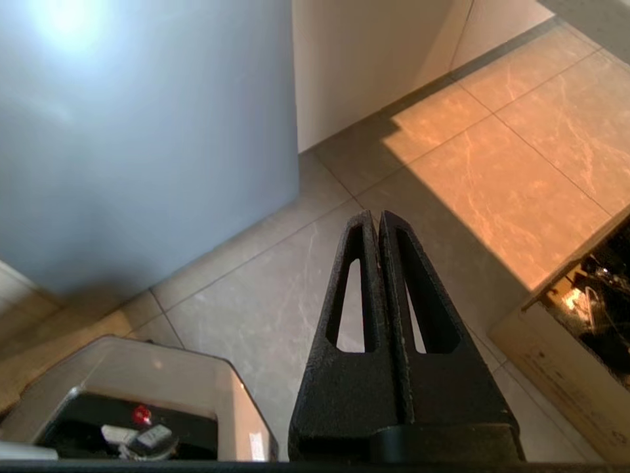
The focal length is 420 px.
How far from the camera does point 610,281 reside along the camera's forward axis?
3.467 feet

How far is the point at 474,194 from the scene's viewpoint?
1284mm

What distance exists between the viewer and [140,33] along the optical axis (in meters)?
0.607

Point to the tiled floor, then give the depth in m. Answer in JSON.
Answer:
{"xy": [510, 165], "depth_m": 1.337}

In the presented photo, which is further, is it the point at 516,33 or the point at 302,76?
the point at 516,33

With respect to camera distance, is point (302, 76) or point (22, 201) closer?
point (22, 201)

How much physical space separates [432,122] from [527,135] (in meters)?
0.326

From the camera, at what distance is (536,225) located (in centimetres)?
123.4

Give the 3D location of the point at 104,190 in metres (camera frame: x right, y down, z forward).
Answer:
(-0.378, -0.082, 0.782)

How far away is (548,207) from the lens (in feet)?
4.147

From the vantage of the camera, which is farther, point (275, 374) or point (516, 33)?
point (516, 33)

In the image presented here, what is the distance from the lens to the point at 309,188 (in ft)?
4.167

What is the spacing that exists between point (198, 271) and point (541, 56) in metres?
1.479

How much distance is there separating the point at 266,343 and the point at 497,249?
702 millimetres

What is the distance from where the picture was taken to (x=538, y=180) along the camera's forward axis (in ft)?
4.301

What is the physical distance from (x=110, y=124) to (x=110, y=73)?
0.090 m

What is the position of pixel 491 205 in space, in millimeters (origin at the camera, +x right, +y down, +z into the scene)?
(540, -94, 1265)

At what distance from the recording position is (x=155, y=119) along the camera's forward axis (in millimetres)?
734
